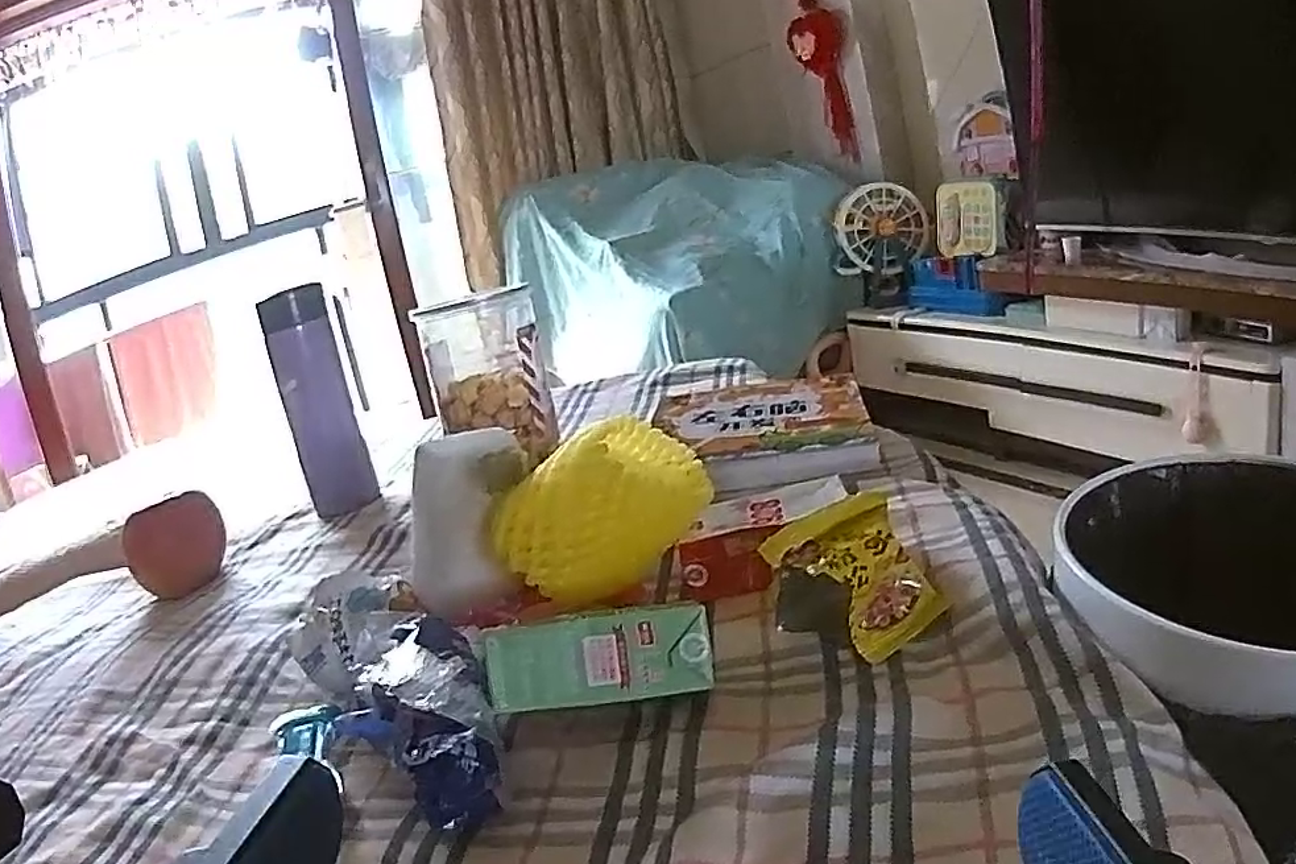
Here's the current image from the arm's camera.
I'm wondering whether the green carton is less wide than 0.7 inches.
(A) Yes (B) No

(B) No

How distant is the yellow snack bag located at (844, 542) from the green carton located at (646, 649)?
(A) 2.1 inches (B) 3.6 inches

(B) 3.6 inches

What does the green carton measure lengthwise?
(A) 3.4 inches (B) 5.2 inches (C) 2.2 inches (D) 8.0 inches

(A) 3.4 inches

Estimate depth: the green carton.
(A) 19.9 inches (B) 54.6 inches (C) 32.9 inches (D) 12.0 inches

(D) 12.0 inches

